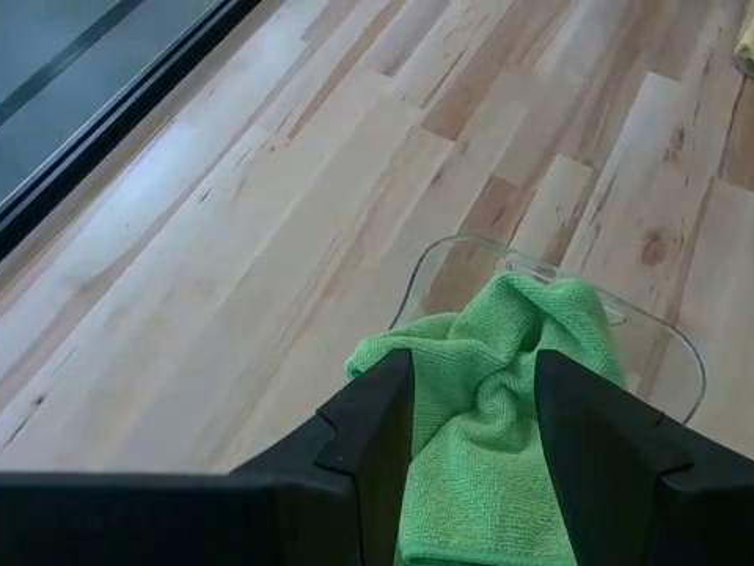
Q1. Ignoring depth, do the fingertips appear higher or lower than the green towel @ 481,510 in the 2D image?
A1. In the 2D image, the fingertips appear higher than the green towel @ 481,510.

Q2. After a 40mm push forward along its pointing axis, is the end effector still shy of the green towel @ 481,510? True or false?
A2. true

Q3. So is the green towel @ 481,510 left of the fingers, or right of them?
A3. The green towel @ 481,510? right.

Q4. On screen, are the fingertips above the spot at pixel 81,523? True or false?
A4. True.

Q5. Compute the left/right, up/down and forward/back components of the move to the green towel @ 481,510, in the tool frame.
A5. Shift 11mm to the right, 120mm down and 87mm forward.

